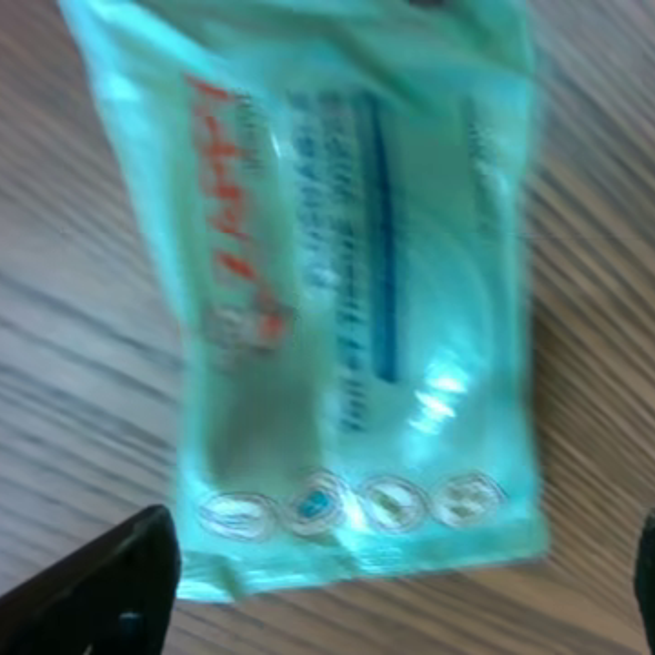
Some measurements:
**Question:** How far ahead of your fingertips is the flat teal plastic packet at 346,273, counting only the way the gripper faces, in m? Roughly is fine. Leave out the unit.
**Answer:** 0.04

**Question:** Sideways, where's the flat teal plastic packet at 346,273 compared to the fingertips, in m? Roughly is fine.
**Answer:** left: 0.01

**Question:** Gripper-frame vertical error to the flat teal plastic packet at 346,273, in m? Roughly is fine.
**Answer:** up: 0.03

